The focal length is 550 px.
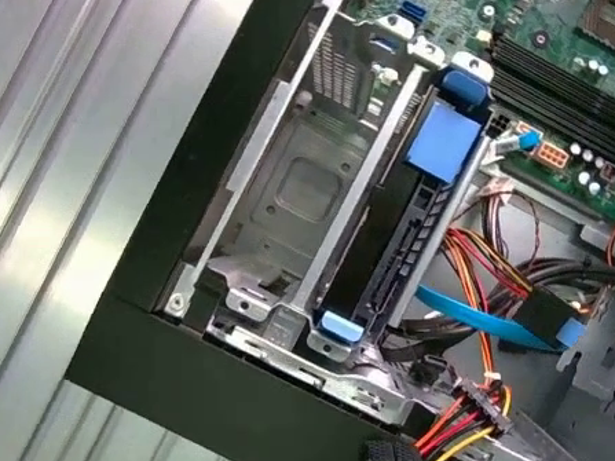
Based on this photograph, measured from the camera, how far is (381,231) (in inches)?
8.44

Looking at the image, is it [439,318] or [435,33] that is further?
[435,33]

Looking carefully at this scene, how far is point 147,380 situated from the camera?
7.80 inches

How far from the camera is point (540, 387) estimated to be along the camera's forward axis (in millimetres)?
356

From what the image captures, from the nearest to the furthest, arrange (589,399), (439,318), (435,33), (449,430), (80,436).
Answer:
1. (449,430)
2. (439,318)
3. (589,399)
4. (435,33)
5. (80,436)

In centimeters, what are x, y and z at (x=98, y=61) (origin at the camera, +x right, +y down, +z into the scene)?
(-13.9, -11.3, 38.1)

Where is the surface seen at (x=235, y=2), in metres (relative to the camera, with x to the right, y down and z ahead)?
(-0.047, -0.154, 0.378)

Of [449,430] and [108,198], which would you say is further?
[108,198]

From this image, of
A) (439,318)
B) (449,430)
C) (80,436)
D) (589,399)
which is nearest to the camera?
(449,430)

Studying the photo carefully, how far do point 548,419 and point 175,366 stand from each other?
10.66 inches

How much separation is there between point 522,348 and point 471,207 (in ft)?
0.341

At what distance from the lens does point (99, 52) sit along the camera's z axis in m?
0.381

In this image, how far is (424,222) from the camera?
0.219m

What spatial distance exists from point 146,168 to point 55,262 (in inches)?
3.44

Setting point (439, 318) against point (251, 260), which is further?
point (251, 260)

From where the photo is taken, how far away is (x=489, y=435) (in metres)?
0.194

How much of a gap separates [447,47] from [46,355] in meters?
0.336

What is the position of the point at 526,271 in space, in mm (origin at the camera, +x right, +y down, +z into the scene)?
(130, 24, 312)

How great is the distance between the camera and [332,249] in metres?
0.215

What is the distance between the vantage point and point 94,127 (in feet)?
1.247

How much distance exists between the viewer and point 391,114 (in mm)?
214

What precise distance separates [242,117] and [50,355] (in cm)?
26.6

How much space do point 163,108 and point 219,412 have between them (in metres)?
0.243
